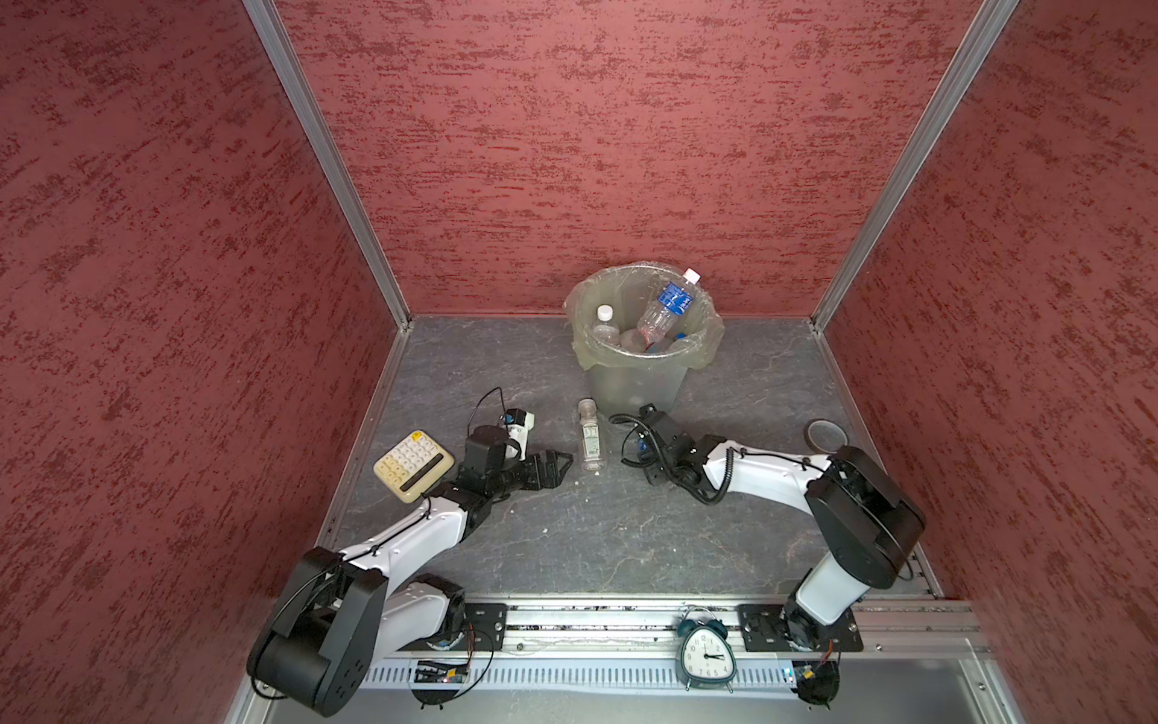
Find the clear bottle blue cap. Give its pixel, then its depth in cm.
(657, 349), 94.4 cm
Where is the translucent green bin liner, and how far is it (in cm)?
(622, 317), 103.0 cm
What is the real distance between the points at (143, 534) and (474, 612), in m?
0.476
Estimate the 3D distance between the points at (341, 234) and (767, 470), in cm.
99.2
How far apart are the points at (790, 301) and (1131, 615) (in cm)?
84.1
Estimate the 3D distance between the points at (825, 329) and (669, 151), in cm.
71.9
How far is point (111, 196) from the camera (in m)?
0.510
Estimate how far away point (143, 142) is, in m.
0.547
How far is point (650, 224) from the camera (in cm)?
103.1
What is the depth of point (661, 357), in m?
0.782
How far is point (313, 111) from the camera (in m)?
0.832
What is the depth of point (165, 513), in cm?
57.8
